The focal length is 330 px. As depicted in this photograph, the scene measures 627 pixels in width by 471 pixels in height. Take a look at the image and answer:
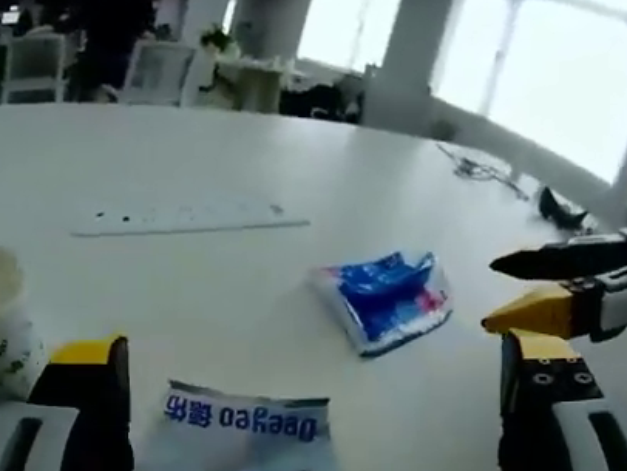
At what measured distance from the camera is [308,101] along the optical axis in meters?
2.409

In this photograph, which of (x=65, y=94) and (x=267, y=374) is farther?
(x=65, y=94)

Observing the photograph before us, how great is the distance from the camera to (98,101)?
5.276 ft

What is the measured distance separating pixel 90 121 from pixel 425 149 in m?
1.064

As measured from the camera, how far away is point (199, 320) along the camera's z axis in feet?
0.811

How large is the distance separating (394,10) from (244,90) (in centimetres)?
189.6

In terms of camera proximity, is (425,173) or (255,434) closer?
(255,434)

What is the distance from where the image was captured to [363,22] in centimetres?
292.7

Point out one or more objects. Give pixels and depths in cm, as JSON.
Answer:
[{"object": "white packet", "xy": [241, 431], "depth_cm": 16.3}]

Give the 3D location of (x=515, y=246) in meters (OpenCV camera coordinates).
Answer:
(0.392, 0.031, 0.553)

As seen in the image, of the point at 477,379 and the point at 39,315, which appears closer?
the point at 39,315

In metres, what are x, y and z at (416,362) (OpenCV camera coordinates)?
(0.090, 0.114, 0.266)

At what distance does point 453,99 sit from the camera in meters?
2.290

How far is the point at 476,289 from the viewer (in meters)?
0.390

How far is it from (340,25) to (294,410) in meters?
3.939

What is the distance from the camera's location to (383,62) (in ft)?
9.065

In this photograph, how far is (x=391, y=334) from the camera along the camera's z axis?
28.2 centimetres

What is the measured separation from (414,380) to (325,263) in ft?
0.538
